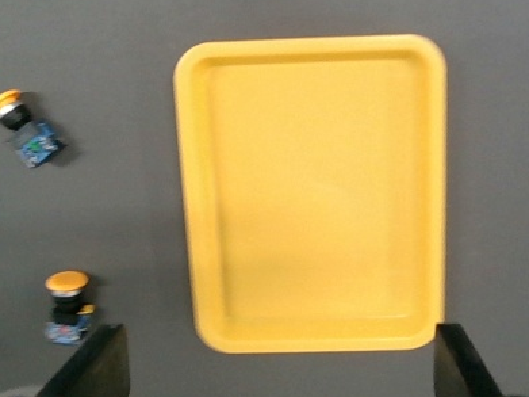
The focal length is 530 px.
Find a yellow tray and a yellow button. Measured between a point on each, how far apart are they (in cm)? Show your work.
Yellow tray: at (311, 138), depth ≈ 55.5 cm
Yellow button: at (65, 281), depth ≈ 57.9 cm
Gap across the image ≈ 31.5 cm
Depth gap = 57.9 − 55.5 = 2.4 cm
Distance = √(gap across the image² + depth gap²) = √(31.5² + 2.4²) = 31.6 cm
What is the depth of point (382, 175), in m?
0.560
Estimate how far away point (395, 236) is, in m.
0.572
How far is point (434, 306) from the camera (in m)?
0.560
